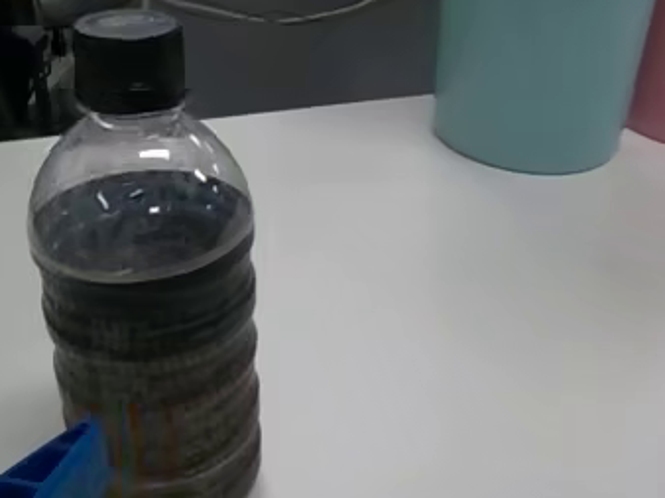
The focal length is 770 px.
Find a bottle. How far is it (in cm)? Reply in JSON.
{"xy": [140, 243], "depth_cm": 21.6}
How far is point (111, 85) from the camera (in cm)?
20.9
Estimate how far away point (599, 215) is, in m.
0.514
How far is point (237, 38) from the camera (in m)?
3.527
